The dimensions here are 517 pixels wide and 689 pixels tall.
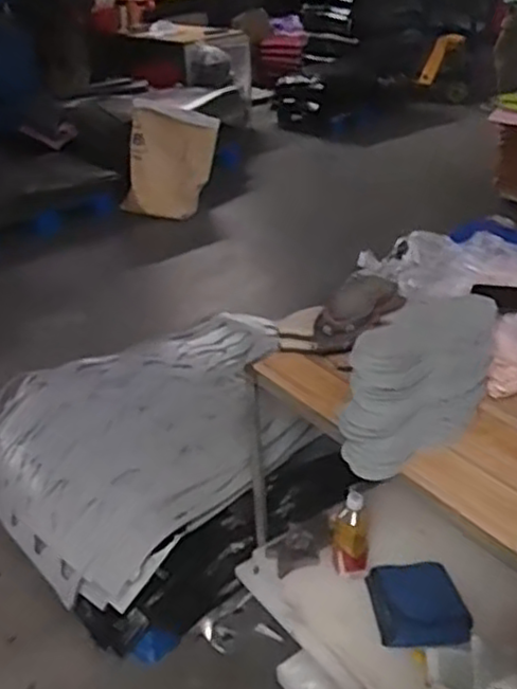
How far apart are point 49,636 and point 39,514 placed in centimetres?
35.5

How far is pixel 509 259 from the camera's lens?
1.378m

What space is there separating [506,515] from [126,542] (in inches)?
28.50

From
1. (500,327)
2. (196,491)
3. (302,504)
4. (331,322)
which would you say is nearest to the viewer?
(500,327)

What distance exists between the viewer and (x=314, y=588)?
1.434m

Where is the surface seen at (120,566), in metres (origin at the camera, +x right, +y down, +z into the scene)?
(-0.260, 0.416, 1.400)

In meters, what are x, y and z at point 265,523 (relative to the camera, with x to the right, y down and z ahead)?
(0.014, 0.380, 1.591)

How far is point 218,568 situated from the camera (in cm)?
158.8

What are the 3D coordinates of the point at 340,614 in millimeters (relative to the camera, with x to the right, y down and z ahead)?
(151, 496, 1388)

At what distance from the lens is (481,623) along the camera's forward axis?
1475 mm

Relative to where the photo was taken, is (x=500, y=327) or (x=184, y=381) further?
(x=184, y=381)

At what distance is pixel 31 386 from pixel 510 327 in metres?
1.148

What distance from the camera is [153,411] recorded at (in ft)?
5.520

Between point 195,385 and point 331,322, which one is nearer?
point 331,322

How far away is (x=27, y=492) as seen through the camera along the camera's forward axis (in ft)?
5.136

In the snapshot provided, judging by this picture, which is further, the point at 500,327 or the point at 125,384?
the point at 125,384

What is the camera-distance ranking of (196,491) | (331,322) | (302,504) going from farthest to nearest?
(302,504), (196,491), (331,322)

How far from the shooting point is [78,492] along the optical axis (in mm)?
1540

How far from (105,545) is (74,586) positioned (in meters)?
0.091

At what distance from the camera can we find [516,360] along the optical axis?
118.2 cm

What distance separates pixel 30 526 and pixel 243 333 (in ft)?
2.401

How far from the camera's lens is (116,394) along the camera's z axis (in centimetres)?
174.6

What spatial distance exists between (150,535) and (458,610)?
1.886 feet
